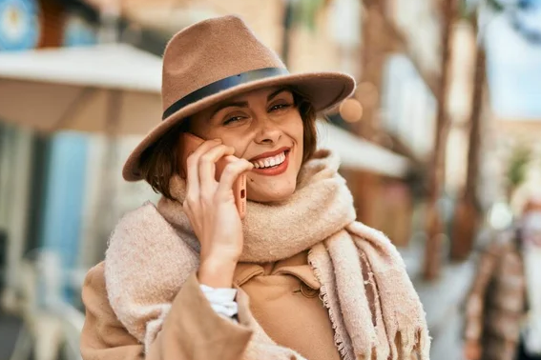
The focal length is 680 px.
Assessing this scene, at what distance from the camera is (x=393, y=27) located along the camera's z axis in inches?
903

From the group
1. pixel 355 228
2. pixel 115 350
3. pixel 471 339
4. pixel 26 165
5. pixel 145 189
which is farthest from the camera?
pixel 26 165

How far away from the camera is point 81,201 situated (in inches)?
445

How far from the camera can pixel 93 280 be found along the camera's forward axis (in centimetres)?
185

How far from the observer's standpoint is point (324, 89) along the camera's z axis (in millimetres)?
1972

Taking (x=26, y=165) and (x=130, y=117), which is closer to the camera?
(x=130, y=117)

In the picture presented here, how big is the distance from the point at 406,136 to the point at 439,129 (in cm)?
1760

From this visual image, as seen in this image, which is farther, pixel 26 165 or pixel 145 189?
pixel 26 165

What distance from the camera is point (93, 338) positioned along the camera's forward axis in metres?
1.78

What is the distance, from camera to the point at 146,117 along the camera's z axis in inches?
214

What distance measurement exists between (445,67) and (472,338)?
9659 mm

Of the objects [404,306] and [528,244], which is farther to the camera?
[528,244]

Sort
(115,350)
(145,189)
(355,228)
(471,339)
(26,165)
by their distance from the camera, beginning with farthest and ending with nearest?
1. (26,165)
2. (145,189)
3. (471,339)
4. (355,228)
5. (115,350)

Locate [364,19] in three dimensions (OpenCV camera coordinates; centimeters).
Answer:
(142, -241, 1019)

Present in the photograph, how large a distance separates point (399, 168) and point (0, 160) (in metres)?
6.90

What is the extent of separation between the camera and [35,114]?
17.6 feet

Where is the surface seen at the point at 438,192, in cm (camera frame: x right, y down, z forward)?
(344, 26, 1395)

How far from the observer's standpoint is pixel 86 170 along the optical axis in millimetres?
11313

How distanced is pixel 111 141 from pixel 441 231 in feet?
32.3

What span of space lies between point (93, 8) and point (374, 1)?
4453 millimetres

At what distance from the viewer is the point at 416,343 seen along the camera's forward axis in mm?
1841

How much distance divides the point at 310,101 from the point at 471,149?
20.5 metres

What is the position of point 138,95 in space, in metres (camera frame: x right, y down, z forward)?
(-1.04, -0.67, 5.36)
